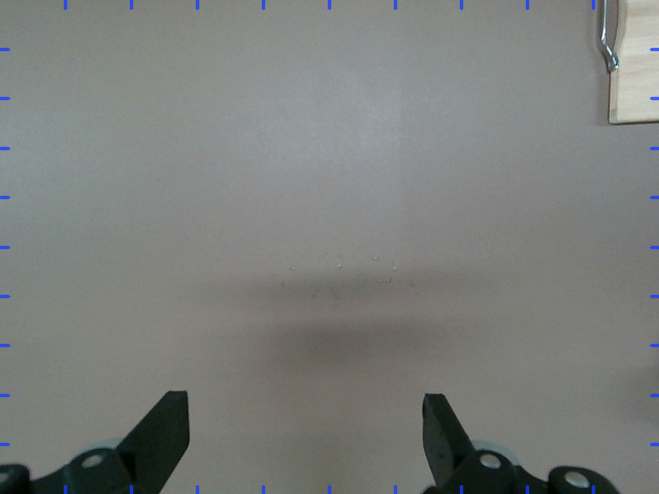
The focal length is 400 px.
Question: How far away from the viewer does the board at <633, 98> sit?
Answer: 46.4 centimetres

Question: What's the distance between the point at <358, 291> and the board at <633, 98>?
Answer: 40.0 centimetres

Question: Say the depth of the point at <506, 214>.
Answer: 50.5 centimetres

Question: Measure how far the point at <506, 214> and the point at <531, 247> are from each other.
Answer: 5.5 centimetres

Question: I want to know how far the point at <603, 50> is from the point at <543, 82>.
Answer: 7.3 centimetres

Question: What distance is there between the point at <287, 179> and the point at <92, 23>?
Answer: 31.2 centimetres

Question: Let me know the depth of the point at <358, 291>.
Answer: 53.1 centimetres

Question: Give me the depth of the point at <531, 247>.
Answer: 50.9 centimetres

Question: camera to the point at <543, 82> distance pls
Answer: 47.7 centimetres

